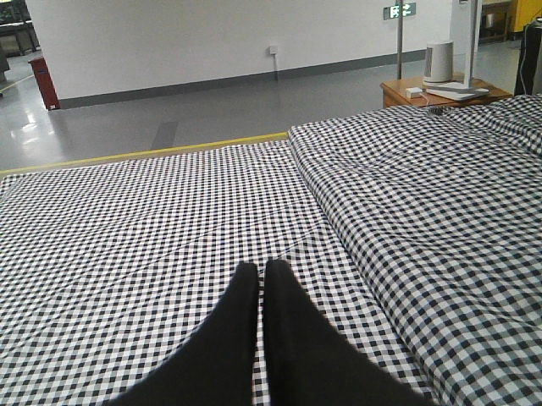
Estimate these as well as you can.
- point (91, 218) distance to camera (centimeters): 117.8
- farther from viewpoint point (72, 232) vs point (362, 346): point (72, 232)
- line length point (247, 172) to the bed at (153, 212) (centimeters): 32.3
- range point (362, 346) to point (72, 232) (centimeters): 81.4
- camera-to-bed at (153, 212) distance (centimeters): 116.1
